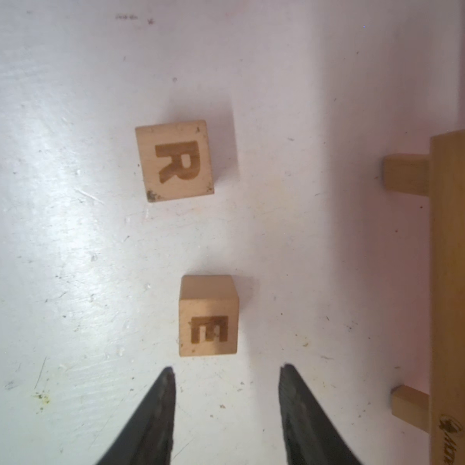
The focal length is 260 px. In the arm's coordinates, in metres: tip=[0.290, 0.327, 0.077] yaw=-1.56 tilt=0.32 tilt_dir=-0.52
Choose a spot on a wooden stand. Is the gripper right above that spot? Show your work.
Wooden stand: at (451, 175)
Going straight down, the gripper lands at: (222, 327)
Error right in the picture ~ 0.098 m
Error up in the picture ~ 0.069 m
Picture right, in the arm's axes = (cos(yaw), sin(yaw)) = (cos(-1.56), sin(-1.56)) = (0.011, -1.000)
Picture up, in the arm's axes = (-sin(yaw), cos(yaw)) = (1.000, 0.011)
Move = error right * picture right + error up * picture up = 0.098 * (0.011, -1.000) + 0.069 * (1.000, 0.011) = (0.070, -0.097) m
Goal = tip + move = (0.290, 0.327) + (0.070, -0.097) = (0.360, 0.230) m
Distance to move = sqrt(0.070**2 + (-0.097)**2) = 0.120 m
Lined up (within 0.02 m)? 0.120 >= 0.02, so no
